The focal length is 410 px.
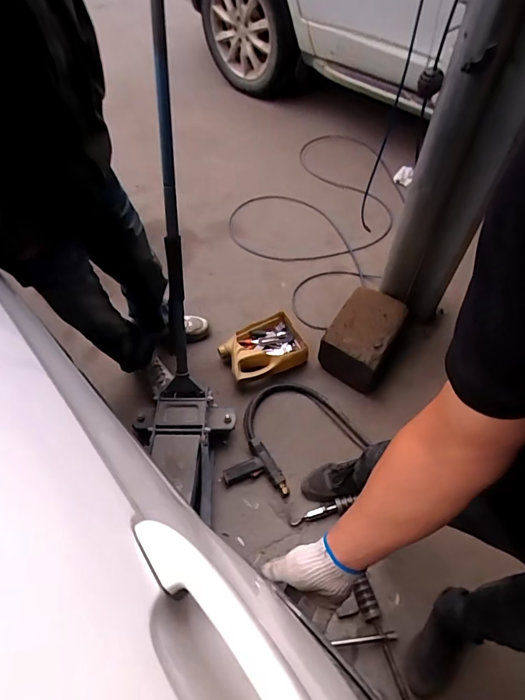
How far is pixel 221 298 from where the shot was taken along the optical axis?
167.0 cm

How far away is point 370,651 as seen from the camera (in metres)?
1.013

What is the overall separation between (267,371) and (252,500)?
0.433 meters

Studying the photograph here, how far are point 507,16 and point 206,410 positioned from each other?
46.68 inches

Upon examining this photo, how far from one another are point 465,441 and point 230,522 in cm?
100.4

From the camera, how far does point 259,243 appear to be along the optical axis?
1827mm

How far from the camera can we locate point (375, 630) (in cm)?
103.6

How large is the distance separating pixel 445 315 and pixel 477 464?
53.51 inches

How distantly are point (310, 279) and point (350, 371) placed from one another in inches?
19.13

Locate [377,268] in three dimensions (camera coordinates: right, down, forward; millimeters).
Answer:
(491, -349, 1740)

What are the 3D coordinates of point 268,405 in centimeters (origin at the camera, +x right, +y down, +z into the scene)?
(2.1, 19.2, 140.4)

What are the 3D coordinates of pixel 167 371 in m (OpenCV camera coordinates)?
(-0.335, 0.075, 1.442)

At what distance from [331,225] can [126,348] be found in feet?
3.872

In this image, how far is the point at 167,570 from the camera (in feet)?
0.816

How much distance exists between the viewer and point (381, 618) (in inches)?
41.30

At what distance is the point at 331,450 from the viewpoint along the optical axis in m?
1.347

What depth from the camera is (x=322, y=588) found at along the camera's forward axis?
515 mm

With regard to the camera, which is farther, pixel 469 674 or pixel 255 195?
pixel 255 195

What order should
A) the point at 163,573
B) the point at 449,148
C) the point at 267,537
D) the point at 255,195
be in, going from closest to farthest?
the point at 163,573 < the point at 449,148 < the point at 267,537 < the point at 255,195

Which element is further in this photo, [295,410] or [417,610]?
[295,410]

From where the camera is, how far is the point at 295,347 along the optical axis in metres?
1.504

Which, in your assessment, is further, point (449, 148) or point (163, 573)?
point (449, 148)

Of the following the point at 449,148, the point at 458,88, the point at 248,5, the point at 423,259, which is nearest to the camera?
the point at 458,88
